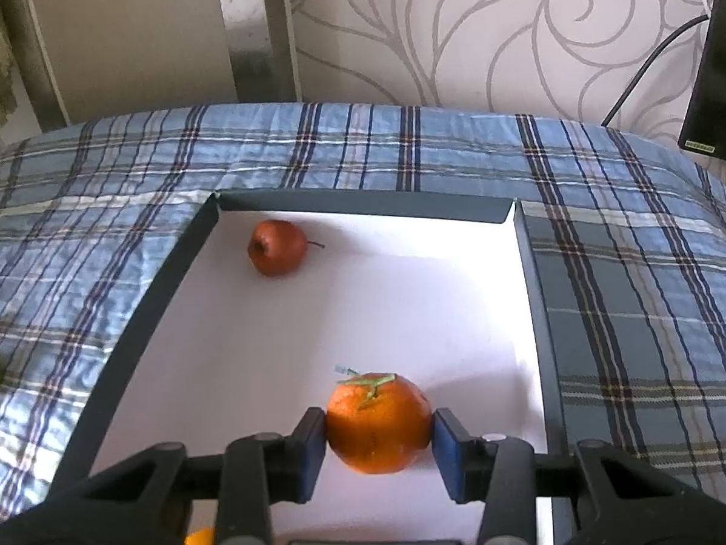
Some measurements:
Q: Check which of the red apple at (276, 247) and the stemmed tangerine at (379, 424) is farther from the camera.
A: Of the red apple at (276, 247) and the stemmed tangerine at (379, 424), the one sitting further away is the red apple.
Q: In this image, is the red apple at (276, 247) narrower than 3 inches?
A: Yep
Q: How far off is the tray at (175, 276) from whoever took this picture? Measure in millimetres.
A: Relative to the camera, the tray at (175, 276) sits at a depth of 211 millimetres.
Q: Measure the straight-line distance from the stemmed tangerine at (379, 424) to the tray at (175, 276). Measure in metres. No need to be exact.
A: The straight-line distance between the stemmed tangerine at (379, 424) and the tray at (175, 276) is 0.14 metres.
